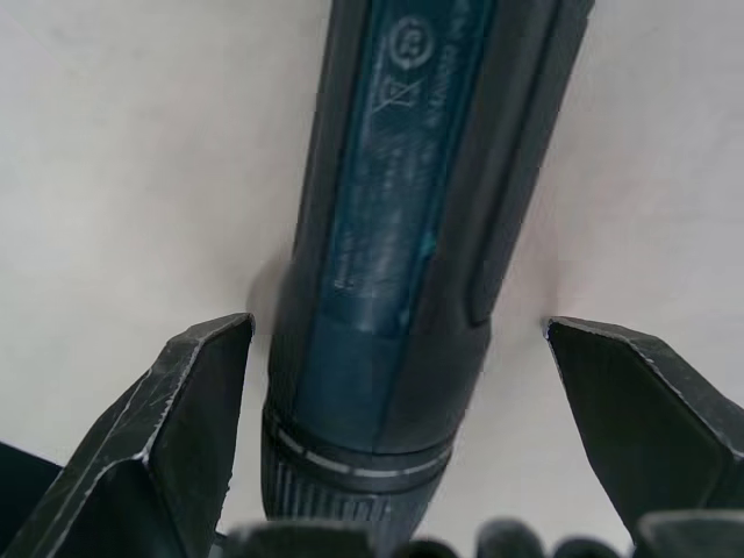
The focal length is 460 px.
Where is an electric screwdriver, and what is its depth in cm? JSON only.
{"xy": [440, 95], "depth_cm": 5.8}
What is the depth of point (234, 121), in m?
0.09
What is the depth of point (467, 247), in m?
0.07
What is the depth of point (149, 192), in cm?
9.3
